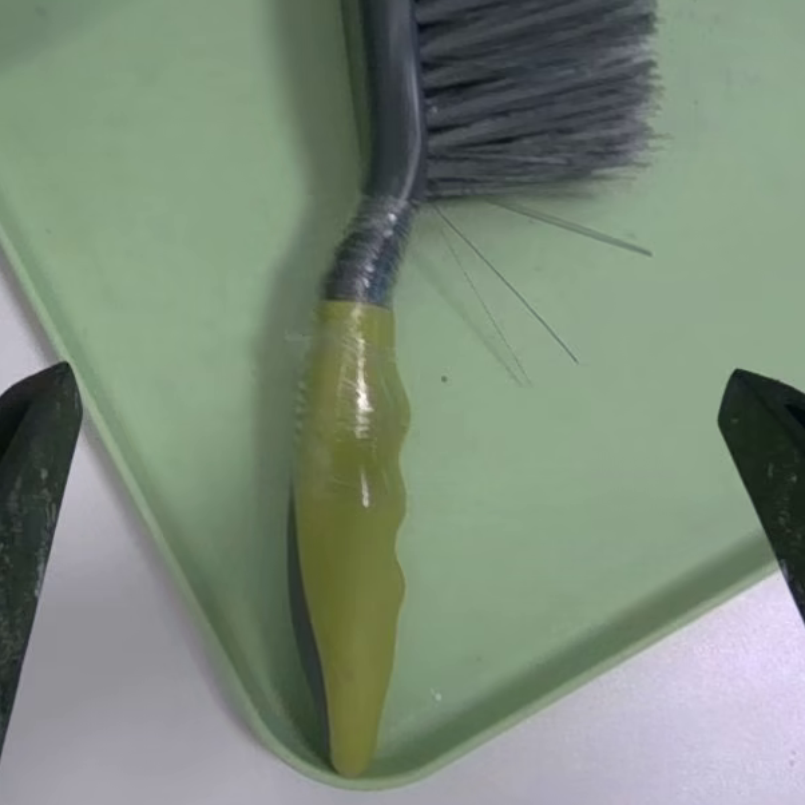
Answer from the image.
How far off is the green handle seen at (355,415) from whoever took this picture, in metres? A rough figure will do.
0.21 m
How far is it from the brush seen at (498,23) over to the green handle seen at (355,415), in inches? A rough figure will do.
4 in
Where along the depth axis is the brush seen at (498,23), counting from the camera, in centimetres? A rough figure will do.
21 cm
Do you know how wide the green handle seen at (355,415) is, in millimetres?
24 mm
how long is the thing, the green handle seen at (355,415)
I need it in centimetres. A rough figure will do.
11 cm
